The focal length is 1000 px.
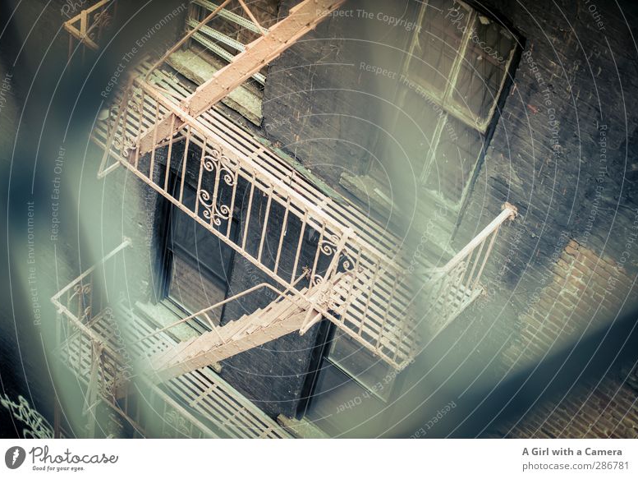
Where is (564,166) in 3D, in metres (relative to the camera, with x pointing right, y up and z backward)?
(1.76, 0.52, -7.14)

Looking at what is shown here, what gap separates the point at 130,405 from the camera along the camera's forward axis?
432 inches

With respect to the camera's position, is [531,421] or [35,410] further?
[35,410]

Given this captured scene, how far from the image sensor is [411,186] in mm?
8025

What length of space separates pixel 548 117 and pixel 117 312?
214 inches

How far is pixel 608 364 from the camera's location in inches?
310

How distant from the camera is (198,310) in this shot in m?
10.2

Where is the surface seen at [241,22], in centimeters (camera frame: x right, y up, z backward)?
(-65, 182, -838)

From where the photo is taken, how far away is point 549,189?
23.9 feet

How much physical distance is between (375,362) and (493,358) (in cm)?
130

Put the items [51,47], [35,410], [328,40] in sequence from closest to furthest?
[328,40] < [51,47] < [35,410]

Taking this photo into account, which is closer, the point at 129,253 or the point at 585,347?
the point at 585,347

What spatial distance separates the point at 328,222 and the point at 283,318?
1078mm

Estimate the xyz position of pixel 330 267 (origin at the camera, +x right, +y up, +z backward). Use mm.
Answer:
(90, -219, -7817)

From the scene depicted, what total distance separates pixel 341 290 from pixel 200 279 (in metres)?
2.40

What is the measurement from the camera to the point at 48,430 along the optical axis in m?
12.4

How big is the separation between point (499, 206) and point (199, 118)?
2.69 metres

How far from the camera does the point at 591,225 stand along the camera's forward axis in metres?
7.29

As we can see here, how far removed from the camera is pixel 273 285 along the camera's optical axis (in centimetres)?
924

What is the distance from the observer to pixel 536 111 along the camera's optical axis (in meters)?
6.99

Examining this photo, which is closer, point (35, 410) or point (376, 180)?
point (376, 180)

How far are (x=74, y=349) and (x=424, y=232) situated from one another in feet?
15.1

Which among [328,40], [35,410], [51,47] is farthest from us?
[35,410]
